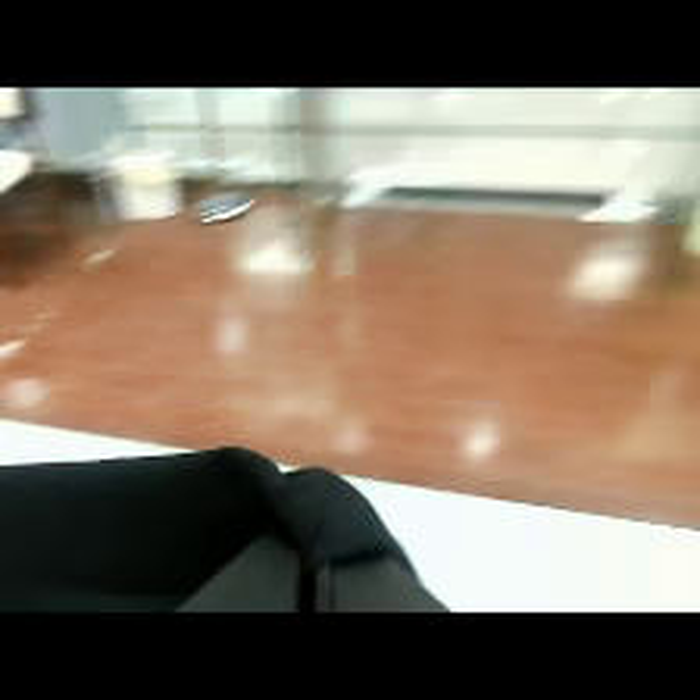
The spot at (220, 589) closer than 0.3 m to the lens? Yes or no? yes
